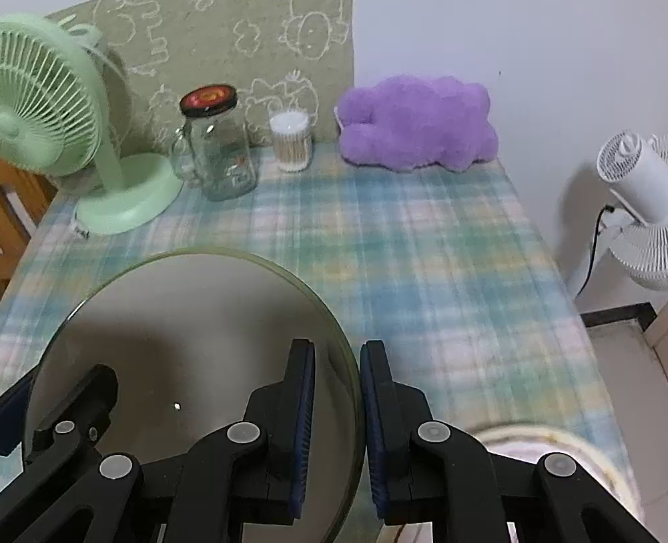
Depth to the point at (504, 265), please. Approximately 44 centimetres.
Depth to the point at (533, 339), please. Approximately 37 centimetres.
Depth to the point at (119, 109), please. Approximately 54 centimetres.
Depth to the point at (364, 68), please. Approximately 53 centimetres.
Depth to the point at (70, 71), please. Approximately 30 centimetres.
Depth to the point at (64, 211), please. Approximately 54 centimetres.
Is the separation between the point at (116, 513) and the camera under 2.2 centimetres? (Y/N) N.
